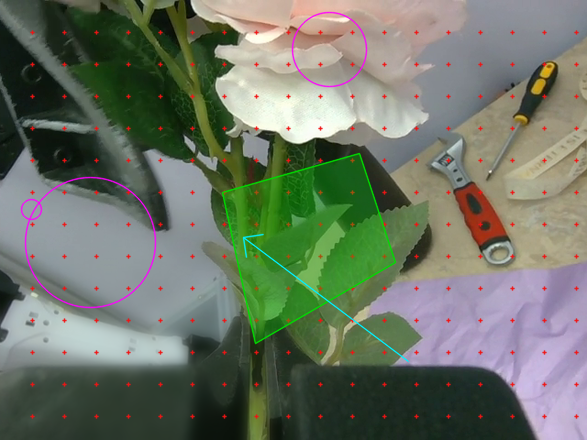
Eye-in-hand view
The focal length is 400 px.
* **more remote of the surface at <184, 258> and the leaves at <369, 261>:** surface at <184, 258>
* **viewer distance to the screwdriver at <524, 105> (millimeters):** 576
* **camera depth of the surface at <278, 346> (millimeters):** 105
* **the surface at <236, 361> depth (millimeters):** 91
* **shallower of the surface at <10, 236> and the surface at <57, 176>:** surface at <57, 176>
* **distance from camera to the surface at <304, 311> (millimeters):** 146
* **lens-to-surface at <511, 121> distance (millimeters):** 593
